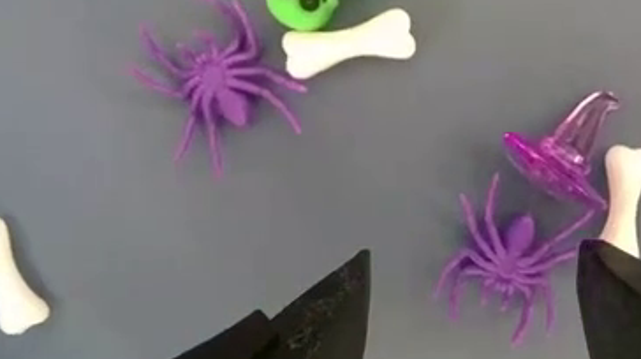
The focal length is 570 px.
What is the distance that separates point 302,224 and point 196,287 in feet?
0.089

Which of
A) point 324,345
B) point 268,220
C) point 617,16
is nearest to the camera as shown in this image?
point 324,345

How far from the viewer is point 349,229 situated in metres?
0.119

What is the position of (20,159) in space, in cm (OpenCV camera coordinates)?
(-6.2, -0.4, 12.9)

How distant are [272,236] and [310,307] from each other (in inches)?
1.80

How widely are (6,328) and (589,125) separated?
12.7cm

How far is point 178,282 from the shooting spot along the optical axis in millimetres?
128

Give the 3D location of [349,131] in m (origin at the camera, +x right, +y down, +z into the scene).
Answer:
(0.006, -0.010, 0.115)

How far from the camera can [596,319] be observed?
0.090 meters

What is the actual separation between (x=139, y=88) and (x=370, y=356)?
7.3 cm

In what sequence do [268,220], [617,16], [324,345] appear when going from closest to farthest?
[324,345] → [617,16] → [268,220]

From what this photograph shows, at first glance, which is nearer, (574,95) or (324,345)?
(324,345)

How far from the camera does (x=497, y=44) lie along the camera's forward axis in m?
0.107

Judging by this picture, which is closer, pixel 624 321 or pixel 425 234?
pixel 624 321

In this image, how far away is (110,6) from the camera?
12.0 centimetres

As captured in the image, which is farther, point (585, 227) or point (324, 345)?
point (585, 227)

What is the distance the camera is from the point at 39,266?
0.133 meters

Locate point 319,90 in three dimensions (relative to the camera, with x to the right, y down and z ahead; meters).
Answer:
(0.000, -0.018, 0.115)

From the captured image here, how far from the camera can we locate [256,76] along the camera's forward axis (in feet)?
0.380

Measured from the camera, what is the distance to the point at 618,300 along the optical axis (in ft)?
0.268

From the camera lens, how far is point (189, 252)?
12.6 cm

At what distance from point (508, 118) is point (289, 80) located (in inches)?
1.73

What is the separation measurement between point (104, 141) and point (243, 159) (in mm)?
29
